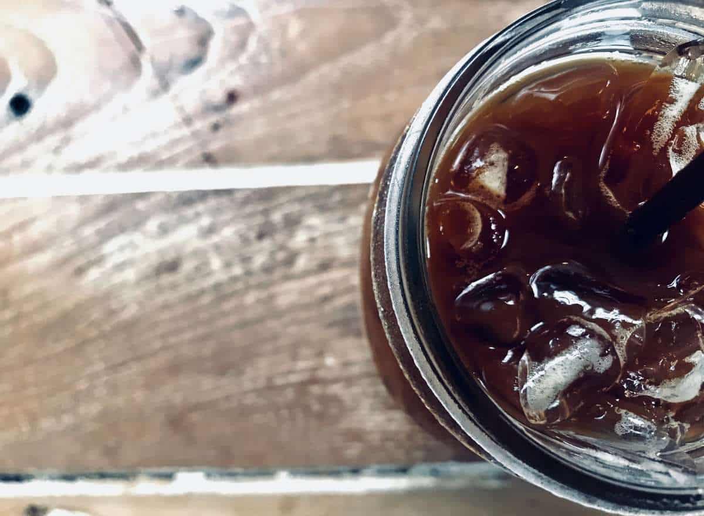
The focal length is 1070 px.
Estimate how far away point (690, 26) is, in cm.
17.6
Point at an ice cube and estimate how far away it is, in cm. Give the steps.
Pixel: (591, 301)
Edges: (536, 271), (642, 330)
Size in pixels = √((642 − 536)² + (330 − 271)²) = 121 px
Real size ≈ 1.9 cm
Depth = focal length × real size / size in pixels = 1070 × 1.9 / 121 = 16.8 cm
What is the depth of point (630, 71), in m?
0.177
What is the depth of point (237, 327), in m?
0.221
